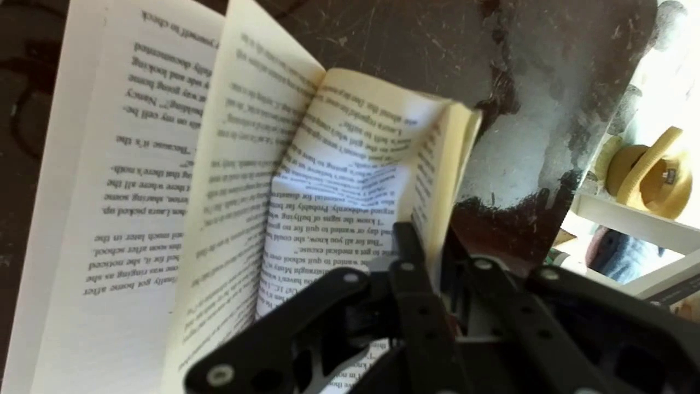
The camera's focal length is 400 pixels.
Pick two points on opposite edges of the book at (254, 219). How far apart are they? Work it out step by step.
Physical size ≈ 17.1 cm
Opposite edges: (39, 181), (440, 252)
Size in pixels = √((440 - 39)² + (252 - 181)²) = 407 px
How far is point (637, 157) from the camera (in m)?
1.067
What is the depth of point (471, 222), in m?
0.324
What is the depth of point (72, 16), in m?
0.161
